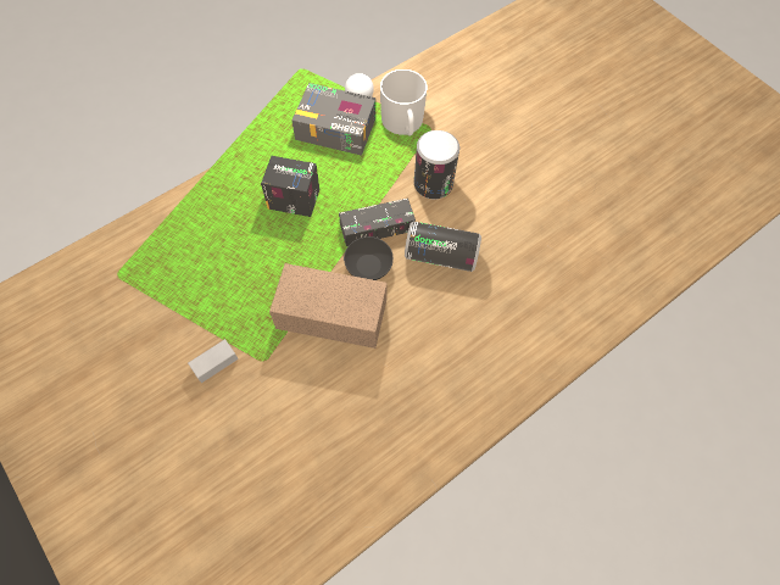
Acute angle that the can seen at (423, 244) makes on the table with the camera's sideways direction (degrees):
12
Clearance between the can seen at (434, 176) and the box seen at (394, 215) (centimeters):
3.9
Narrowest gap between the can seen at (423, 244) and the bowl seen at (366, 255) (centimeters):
1.9
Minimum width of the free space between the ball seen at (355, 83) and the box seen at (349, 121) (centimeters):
1.0
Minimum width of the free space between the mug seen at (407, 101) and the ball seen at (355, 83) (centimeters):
2.7
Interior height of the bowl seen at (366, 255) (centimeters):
2.5
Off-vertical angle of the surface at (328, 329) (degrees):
0
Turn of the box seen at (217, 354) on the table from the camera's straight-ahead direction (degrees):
51
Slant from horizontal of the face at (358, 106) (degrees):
0
